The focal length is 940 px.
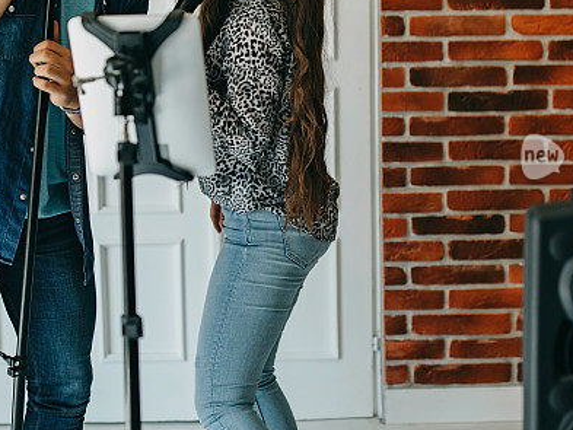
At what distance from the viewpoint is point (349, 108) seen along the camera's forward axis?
2.85m

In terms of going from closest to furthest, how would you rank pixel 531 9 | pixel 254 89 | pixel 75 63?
1. pixel 75 63
2. pixel 254 89
3. pixel 531 9

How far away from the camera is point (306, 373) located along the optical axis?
298 cm

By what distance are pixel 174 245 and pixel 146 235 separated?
9cm

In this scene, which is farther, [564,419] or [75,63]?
[75,63]

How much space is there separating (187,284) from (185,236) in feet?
0.49

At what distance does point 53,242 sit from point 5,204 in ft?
0.46

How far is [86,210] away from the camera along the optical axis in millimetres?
1844

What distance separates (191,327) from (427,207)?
817mm

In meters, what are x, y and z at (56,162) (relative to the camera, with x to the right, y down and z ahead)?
(-0.46, -0.10, 1.84)

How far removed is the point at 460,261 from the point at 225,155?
132 centimetres

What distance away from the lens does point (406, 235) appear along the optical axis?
2.86m

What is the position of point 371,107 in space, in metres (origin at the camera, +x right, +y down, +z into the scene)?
(0.26, -0.33, 2.86)

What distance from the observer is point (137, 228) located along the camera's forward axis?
2881 mm

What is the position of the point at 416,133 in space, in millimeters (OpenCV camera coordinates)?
(389, -246, 2818)

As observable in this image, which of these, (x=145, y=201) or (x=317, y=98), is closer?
(x=317, y=98)

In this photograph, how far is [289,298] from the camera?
1.84 metres

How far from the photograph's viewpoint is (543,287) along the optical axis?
81cm

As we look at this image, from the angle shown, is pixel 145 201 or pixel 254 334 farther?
pixel 145 201

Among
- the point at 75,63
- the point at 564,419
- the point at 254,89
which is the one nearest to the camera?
the point at 564,419

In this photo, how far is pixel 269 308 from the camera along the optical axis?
1.80 meters

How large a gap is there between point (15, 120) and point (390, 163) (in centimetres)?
135

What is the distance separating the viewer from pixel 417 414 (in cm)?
295
